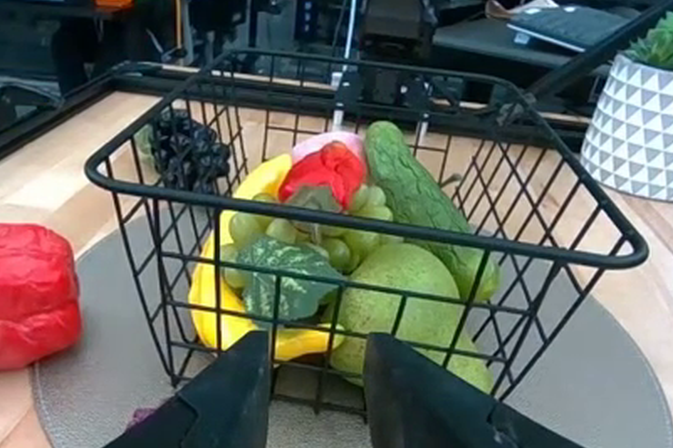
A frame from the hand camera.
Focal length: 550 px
If someone who confuses left with right were asked to point at the object on the left here, which would they point at, the cucumber seen at (420, 205) or the curved yellow toy banana seen at (296, 341)?
the cucumber

If paper is unrolled rightward across the image from beyond both, which of the cucumber seen at (420, 205) or the curved yellow toy banana seen at (296, 341) vanishes under it first?
the curved yellow toy banana

If this photo were turned upside down, which would then appear higher in it: the red pepper seen at (338, 175) or the curved yellow toy banana seen at (296, 341)?
the curved yellow toy banana

